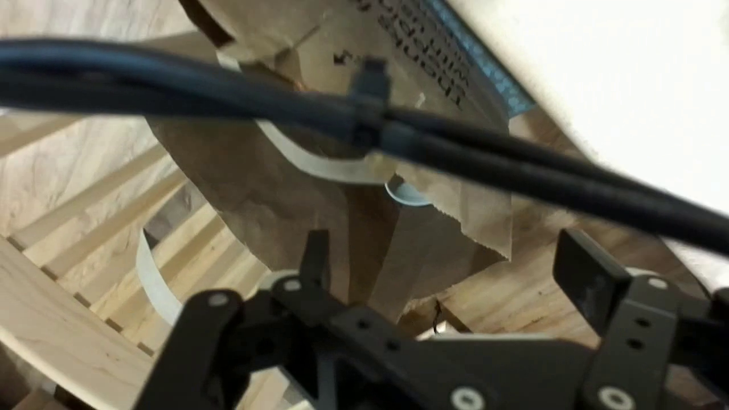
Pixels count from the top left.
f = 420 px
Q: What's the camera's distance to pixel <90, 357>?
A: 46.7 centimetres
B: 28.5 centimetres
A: A
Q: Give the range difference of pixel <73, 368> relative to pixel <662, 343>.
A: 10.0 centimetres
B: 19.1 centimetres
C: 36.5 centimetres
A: C
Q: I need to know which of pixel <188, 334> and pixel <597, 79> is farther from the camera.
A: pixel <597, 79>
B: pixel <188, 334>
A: A
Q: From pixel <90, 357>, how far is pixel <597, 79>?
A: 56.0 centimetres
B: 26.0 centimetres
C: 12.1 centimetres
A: A
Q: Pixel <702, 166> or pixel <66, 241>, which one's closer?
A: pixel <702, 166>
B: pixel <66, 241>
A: A
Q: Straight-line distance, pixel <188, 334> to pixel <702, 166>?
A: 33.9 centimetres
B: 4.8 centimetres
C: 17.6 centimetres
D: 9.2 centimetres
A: A
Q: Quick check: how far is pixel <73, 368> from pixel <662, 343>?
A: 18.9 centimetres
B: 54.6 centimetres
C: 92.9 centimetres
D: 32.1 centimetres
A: B
